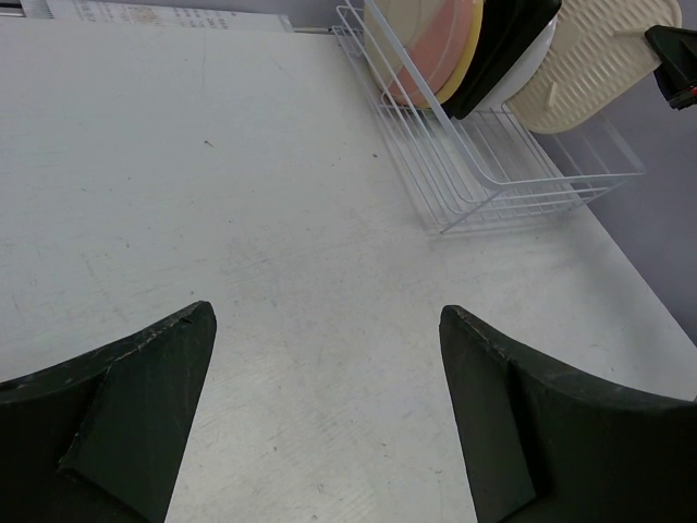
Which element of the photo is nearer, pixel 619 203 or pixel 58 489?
pixel 58 489

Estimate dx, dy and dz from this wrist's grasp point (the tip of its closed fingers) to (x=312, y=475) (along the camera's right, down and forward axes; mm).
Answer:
(-16, 142, 172)

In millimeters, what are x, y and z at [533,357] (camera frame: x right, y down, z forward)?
(43, 20, 94)

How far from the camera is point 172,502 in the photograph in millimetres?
275

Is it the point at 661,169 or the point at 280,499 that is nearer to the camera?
the point at 280,499

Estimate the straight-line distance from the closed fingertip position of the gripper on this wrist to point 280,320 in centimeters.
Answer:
22.8

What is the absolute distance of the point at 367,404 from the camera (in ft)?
1.213

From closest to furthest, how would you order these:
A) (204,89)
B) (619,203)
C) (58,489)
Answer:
(58,489) < (204,89) < (619,203)

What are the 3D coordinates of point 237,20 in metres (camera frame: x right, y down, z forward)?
(-0.135, -0.323, 0.558)

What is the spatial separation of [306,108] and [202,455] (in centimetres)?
39.7

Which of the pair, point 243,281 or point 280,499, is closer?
point 280,499

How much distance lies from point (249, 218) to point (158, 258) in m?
0.094

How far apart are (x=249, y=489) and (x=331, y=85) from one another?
0.480 m

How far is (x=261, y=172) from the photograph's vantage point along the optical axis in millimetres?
441

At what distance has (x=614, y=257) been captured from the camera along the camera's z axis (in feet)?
2.248

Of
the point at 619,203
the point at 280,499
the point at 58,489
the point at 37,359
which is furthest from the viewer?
the point at 619,203

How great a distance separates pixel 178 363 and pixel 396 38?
1.609ft

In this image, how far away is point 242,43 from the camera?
525mm

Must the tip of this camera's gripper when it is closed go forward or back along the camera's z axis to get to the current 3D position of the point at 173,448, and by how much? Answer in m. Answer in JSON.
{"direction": "back", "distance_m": 0.033}

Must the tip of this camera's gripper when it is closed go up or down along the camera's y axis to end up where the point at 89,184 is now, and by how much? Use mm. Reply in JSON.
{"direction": "up", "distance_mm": 84}

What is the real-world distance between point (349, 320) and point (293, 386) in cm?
8.5

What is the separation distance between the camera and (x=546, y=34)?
1.718 feet

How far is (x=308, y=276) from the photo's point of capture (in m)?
0.405

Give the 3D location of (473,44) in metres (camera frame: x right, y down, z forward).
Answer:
(0.148, -0.247, 0.473)

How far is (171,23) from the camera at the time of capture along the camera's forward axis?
19.73 inches

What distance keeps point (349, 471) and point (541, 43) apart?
1.771 ft

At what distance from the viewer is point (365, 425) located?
14.16 inches
